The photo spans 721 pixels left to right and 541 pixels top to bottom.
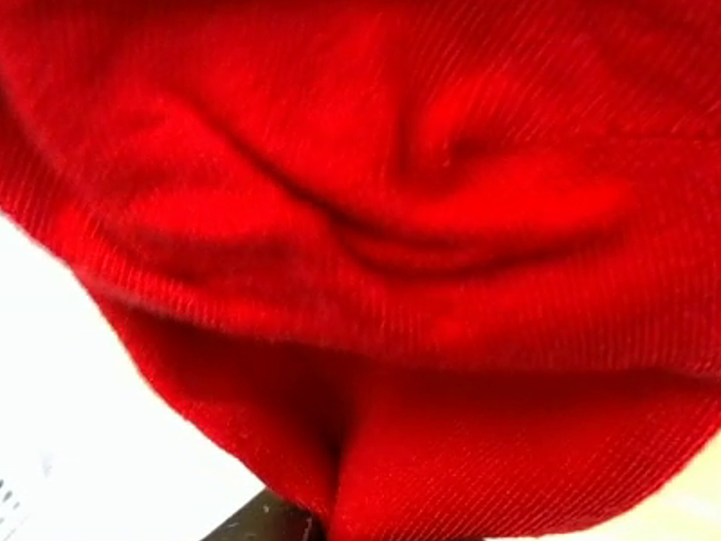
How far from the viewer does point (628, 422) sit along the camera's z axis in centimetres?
7.7

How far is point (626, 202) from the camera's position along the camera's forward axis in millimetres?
70

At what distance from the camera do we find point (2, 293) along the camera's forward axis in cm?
51.5

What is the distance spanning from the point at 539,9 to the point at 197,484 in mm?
354

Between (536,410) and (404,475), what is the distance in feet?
0.06

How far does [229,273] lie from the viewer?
74mm

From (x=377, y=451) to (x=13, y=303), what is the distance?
0.49 m

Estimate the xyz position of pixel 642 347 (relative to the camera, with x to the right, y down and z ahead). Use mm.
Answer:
(29, 8, 72)

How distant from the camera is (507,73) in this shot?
0.07 metres

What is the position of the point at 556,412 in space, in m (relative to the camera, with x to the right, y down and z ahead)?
(0.023, 0.016, 0.080)

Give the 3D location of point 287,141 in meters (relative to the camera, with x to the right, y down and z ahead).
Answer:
(-0.007, -0.012, 0.071)

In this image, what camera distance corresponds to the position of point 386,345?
75mm

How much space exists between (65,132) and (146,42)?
1.2cm

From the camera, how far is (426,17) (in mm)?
69

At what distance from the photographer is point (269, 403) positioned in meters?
0.09

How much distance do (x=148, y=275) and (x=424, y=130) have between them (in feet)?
0.11

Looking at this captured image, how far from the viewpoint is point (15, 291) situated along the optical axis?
0.51 metres
